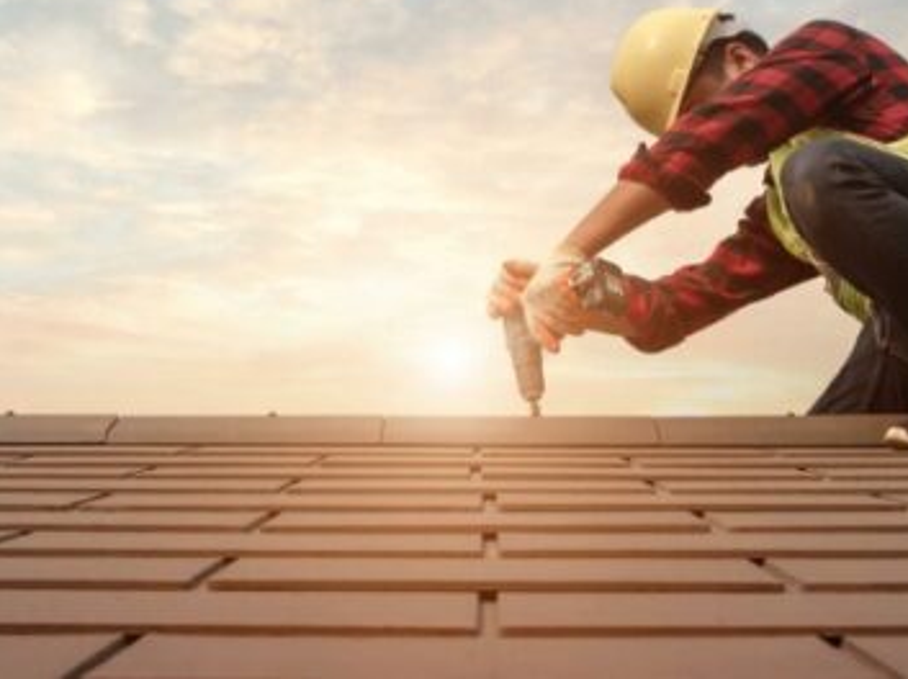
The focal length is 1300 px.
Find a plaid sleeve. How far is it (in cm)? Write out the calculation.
Pixel: (754, 114)
Edges: (649, 186), (865, 34)
Size in pixels = √((865 − 649)² + (186 − 34)²) = 264 px
Real size ≈ 44.5 cm
Distance = focal length × real size ÷ size in pixels = 1300 × 44.5 ÷ 264 = 219.1 cm
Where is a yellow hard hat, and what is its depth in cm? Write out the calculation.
Pixel: (664, 60)
Edges: (626, 111), (703, 9)
Size in pixels = √((703 − 626)² + (111 − 9)²) = 128 px
Real size ≈ 25.9 cm
Distance = focal length × real size ÷ size in pixels = 1300 × 25.9 ÷ 128 = 263.0 cm
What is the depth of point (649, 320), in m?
2.719
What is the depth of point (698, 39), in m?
2.579
